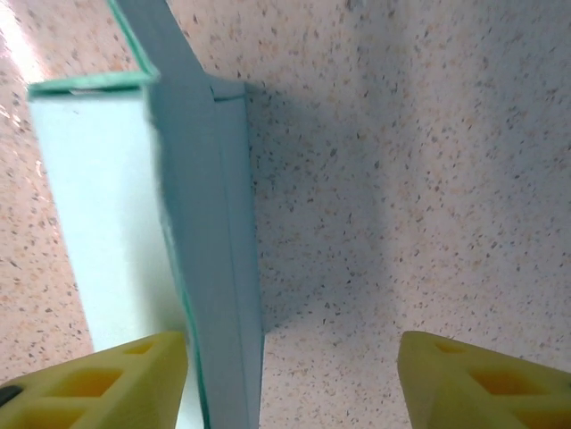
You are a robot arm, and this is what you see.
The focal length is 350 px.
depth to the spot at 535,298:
9.5 inches
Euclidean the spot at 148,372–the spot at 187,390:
1.3 inches
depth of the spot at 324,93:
7.1 inches
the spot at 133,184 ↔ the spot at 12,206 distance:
5.7 inches
